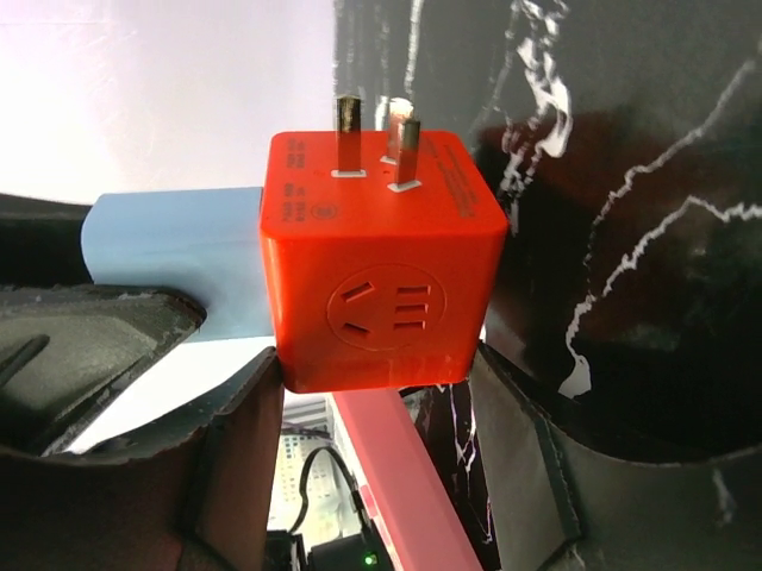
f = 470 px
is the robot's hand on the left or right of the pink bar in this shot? left
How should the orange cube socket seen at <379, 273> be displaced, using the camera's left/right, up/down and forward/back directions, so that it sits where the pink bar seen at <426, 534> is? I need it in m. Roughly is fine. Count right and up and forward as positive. 0.02, -0.10, 0.08
